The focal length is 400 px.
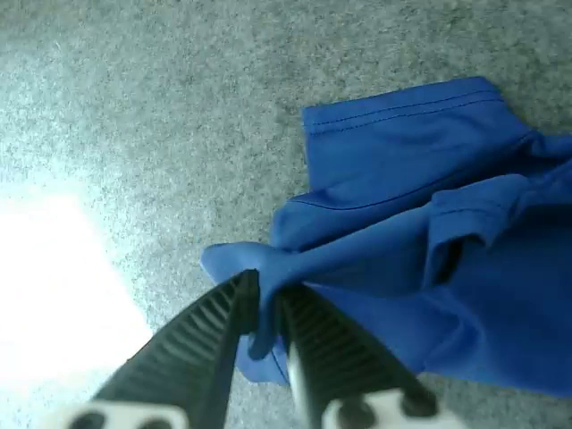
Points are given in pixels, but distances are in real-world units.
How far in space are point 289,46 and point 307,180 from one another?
93mm

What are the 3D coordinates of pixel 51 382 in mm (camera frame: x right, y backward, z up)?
(-183, -318, -132)

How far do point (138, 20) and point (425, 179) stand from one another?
255 millimetres

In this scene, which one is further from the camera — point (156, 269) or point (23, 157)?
point (23, 157)

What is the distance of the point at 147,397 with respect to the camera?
79mm

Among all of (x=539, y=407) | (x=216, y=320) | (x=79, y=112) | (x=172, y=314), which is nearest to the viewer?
(x=216, y=320)

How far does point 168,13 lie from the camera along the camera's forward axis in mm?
306

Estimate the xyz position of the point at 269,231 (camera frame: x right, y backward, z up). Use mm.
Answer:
(-10, -263, -11)

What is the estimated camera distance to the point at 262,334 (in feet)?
0.43

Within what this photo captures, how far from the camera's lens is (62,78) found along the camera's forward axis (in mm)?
339

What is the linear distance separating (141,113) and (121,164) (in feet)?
0.14

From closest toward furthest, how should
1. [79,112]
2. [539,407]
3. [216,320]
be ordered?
[216,320]
[539,407]
[79,112]

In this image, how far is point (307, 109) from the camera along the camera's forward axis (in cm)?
25.5

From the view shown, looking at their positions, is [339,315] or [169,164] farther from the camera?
[169,164]

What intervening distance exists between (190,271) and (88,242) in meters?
0.10

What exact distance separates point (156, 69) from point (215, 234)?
13.6 centimetres

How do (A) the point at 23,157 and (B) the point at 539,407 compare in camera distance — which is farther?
(A) the point at 23,157

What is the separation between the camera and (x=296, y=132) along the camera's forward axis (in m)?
0.26

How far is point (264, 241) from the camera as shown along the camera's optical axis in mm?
263

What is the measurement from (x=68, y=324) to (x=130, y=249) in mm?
82

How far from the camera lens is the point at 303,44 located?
0.872 ft

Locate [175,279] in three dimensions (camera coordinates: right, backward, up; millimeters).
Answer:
(-77, -286, -45)

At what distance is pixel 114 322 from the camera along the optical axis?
301mm
